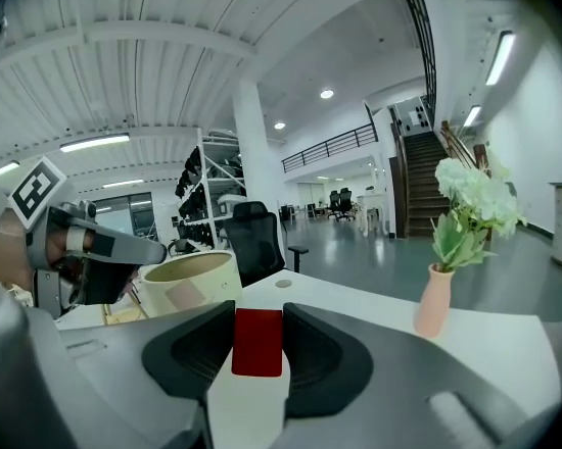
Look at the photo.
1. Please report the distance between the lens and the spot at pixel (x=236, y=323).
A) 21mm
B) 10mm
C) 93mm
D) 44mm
C)
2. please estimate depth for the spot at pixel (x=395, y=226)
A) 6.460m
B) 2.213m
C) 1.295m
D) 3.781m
B)
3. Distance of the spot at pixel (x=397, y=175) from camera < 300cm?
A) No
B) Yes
B)
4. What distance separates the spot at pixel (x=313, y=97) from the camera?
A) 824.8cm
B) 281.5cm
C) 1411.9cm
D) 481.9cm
D)
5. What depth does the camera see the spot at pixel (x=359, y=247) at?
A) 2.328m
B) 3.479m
A)
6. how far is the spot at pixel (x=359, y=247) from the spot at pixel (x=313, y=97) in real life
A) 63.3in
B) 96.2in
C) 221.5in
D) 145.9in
C)
